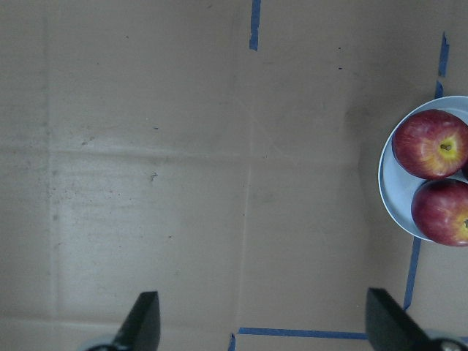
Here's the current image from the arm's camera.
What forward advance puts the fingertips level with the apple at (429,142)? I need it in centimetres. 21.1 cm
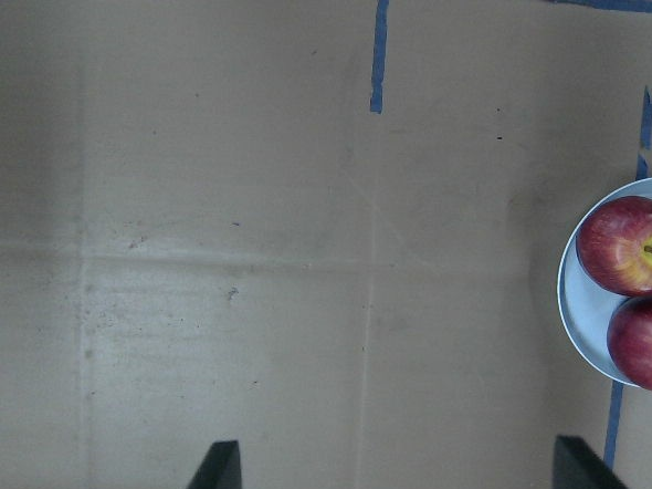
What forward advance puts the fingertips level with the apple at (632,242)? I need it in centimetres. 23.0 cm
